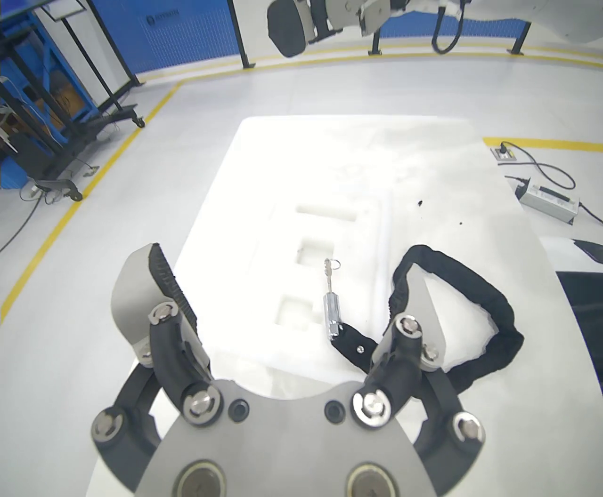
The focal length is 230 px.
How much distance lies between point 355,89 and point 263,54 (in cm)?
137.7

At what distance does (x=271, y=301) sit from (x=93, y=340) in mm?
1112

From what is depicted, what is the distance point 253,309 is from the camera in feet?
0.95

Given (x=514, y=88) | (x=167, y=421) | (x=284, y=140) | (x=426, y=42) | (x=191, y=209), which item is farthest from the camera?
(x=426, y=42)

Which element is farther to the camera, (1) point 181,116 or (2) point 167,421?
(1) point 181,116

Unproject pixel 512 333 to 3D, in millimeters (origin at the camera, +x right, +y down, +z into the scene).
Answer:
(272, 98, 256)

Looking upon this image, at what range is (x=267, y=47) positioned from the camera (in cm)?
248.6

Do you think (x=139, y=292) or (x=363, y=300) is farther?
(x=363, y=300)

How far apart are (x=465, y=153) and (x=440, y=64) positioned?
2544 millimetres

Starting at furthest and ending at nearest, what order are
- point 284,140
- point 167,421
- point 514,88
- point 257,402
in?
1. point 514,88
2. point 284,140
3. point 167,421
4. point 257,402

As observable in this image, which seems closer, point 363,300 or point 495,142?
point 363,300

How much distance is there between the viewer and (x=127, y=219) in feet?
4.51

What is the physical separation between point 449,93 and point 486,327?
7.561ft

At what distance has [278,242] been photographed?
1.128ft

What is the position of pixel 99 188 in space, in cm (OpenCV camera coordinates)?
(-141.9, -48.0, 162.5)

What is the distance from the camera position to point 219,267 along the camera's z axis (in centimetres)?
35.8

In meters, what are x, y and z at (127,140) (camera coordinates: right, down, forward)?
(-1.489, -1.038, 2.003)

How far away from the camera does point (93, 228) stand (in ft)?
4.50

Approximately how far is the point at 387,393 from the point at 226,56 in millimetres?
3547

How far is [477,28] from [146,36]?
3.68m

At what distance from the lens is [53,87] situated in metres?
1.94

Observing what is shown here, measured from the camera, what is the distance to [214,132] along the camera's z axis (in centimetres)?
183.1

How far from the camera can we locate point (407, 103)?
1.73 metres
